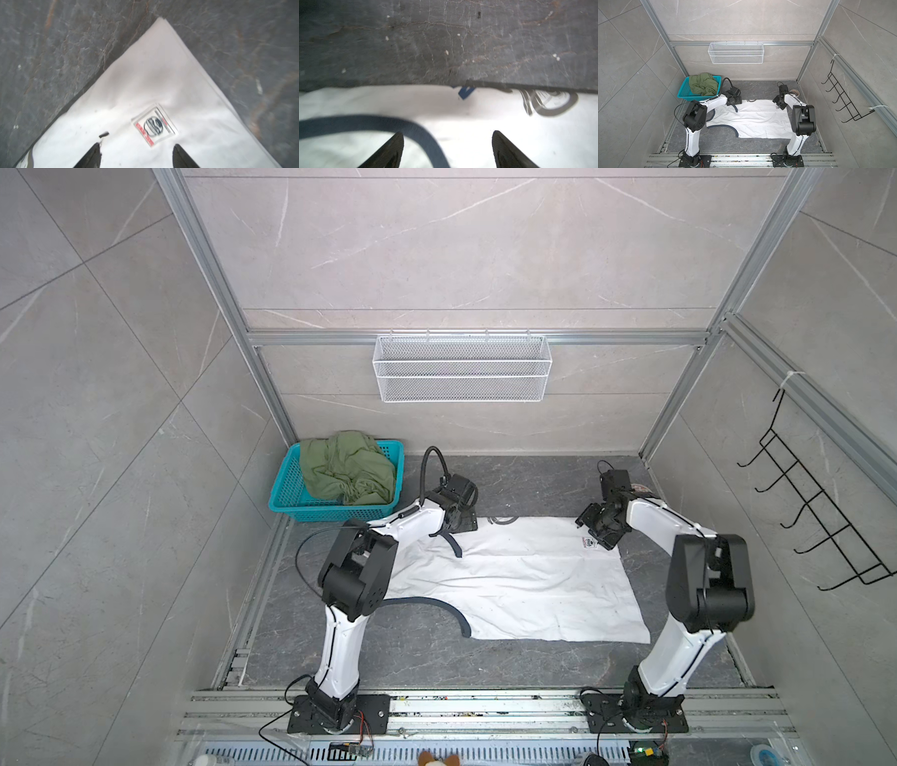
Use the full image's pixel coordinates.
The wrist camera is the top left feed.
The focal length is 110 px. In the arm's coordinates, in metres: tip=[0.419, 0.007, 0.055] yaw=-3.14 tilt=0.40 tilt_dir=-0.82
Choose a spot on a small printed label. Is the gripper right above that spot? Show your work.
Small printed label: at (155, 126)
Where the gripper would land: (145, 123)
Offset right in the picture: about 0.011 m
Offset up in the picture: about -0.002 m
Picture right, in the arm's axes = (cos(yaw), sin(yaw)) = (cos(-3.14), sin(-3.14)) = (-1.000, -0.002)
Picture up, in the arm's axes = (-sin(yaw), cos(yaw)) = (0.002, -1.000)
Move = offset right * picture right + offset up * picture up = 0.011 * (-1.000, -0.002) + (-0.002) * (0.002, -1.000) = (-0.011, 0.002) m
Goal = tip + move = (0.419, 0.007) + (-0.011, 0.002) = (0.408, 0.009) m
Distance to move = sqrt((-0.011)^2 + 0.002^2) = 0.011 m
Lined up (within 0.02 m)? 0.011 < 0.02, so yes
